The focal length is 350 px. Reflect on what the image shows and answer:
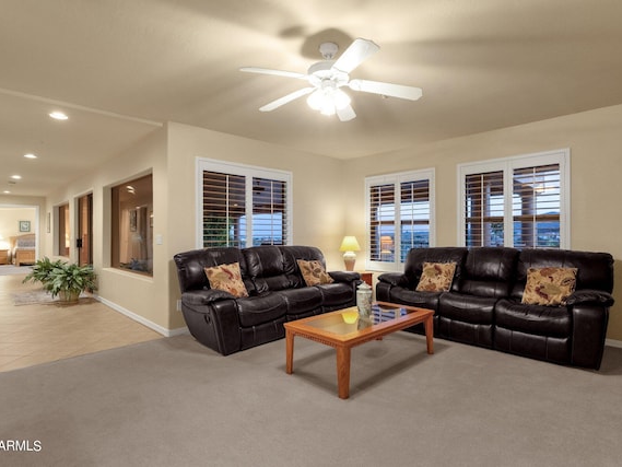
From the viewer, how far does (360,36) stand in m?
2.42

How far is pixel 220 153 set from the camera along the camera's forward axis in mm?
4651

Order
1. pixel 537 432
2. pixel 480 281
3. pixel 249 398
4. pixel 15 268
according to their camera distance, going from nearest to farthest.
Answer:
pixel 537 432, pixel 249 398, pixel 480 281, pixel 15 268

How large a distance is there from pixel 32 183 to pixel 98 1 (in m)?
8.44

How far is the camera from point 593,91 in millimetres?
3332

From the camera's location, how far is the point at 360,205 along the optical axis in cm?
618

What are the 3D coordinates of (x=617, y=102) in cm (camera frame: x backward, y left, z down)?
(-362, -321, -137)

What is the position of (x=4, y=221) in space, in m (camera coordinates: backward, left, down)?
(-13.24, 11.61, -0.45)

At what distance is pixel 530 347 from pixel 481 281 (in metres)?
1.09

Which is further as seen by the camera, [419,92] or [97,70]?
[97,70]

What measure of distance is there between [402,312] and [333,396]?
4.30 ft

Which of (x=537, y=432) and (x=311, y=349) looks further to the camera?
(x=311, y=349)

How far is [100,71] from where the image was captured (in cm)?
290

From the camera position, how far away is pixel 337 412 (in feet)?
7.63

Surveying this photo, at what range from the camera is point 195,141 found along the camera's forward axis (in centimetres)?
439

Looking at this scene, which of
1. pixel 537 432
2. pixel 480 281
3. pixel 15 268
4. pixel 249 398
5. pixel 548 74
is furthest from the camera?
pixel 15 268

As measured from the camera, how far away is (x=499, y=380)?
283cm

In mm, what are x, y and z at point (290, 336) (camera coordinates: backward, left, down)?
(-2991, 178, 886)

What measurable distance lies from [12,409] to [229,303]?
5.60 feet

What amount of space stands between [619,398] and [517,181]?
8.91 ft

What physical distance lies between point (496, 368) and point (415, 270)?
1824 mm

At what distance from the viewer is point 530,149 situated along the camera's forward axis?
4287 mm
